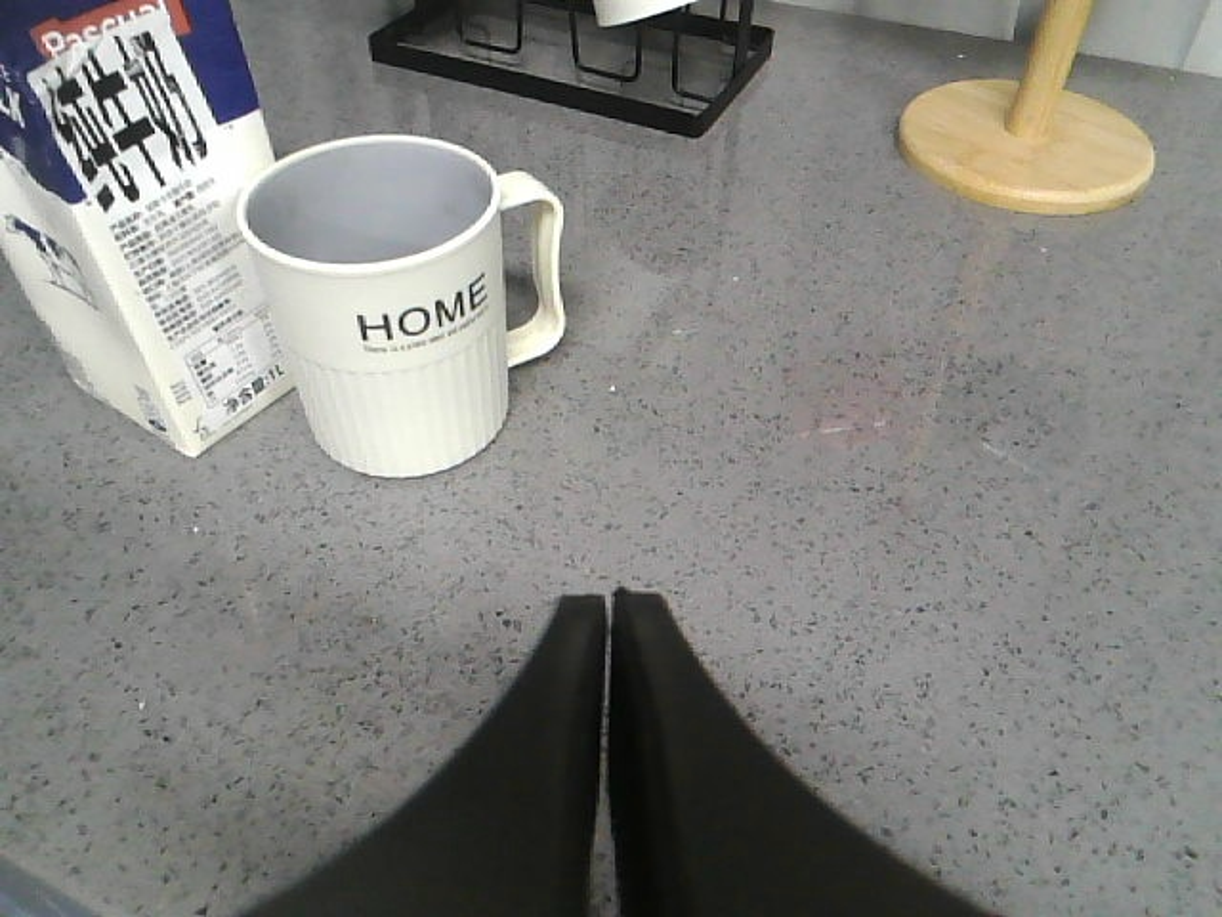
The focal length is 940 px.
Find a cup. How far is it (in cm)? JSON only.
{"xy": [371, 234], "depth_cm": 35.2}
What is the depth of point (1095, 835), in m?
0.259
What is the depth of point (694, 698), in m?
0.087
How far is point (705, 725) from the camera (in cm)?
8.3
